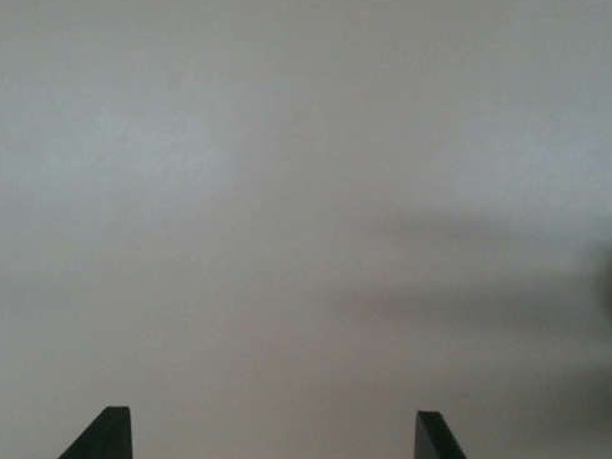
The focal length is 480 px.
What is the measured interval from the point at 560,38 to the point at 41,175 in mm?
608

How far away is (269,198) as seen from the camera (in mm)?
559

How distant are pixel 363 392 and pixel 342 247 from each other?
17.8cm

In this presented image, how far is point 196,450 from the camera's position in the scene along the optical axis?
1.888 feet

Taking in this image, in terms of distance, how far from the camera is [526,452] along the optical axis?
58.0 centimetres

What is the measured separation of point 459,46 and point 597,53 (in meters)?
0.158

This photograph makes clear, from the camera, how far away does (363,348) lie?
571 millimetres

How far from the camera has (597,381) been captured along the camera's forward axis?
22.72 inches

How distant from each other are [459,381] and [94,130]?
51.9 cm

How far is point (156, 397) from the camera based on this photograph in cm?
57.1

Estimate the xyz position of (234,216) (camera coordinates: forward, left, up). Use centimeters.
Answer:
(56.0, 8.2, 1.5)

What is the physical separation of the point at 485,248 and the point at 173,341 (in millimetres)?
384

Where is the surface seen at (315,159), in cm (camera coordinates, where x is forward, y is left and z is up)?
(55.7, -1.1, 8.0)

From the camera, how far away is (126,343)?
0.566 meters

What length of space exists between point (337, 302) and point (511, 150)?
0.267m

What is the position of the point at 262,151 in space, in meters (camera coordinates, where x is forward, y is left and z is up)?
(0.556, 0.050, 0.088)

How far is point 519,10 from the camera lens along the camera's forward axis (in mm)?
550

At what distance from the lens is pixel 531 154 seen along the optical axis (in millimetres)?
561
